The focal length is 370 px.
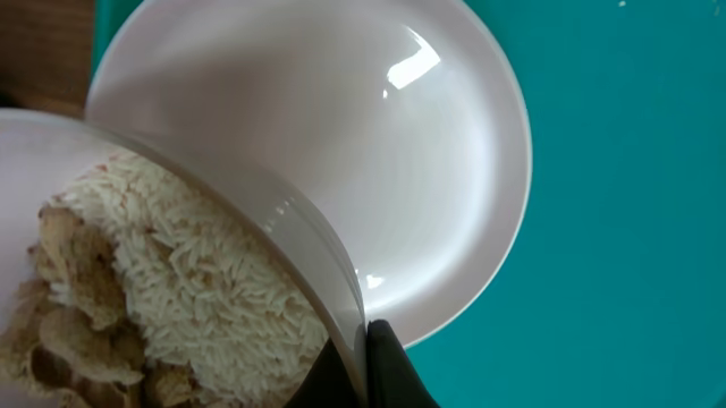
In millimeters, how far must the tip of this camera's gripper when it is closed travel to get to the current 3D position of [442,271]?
105

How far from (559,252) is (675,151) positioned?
0.07 meters

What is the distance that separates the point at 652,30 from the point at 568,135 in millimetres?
54

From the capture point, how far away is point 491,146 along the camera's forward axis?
0.547 ft

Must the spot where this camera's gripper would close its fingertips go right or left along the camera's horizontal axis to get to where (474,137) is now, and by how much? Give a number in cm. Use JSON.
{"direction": "right", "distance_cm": 5.1}

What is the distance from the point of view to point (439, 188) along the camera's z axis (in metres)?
0.18

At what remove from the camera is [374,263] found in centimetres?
19.0

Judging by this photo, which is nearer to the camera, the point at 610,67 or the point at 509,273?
the point at 610,67

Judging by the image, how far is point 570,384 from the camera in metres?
0.23

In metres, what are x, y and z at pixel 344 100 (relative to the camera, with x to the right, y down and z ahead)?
(-0.009, -0.046, 0.160)

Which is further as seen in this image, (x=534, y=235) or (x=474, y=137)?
(x=534, y=235)

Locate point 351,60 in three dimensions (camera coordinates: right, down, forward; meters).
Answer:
(-0.005, -0.061, 0.154)

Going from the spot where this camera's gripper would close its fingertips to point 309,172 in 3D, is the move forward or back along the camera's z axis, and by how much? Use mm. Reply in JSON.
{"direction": "forward", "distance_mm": 75}

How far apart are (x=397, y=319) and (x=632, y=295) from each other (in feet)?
0.45

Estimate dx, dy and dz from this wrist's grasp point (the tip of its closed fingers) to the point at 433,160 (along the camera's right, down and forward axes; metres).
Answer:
(0.034, -0.055, 0.077)

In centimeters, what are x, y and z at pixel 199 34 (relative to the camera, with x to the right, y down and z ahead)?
(-6.5, -6.7, 14.4)

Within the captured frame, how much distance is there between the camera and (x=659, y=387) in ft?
0.78

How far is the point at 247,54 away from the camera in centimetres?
15.2

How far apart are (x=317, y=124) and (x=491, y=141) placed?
79 millimetres

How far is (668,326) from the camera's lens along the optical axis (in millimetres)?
221

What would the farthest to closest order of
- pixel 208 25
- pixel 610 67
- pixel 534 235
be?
pixel 534 235
pixel 610 67
pixel 208 25

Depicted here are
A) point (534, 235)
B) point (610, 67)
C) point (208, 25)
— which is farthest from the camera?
point (534, 235)

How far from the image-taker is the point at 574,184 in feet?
0.60

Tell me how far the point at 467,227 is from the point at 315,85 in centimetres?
9.9

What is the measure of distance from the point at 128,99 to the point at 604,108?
0.680 ft

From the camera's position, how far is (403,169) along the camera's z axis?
17.3cm
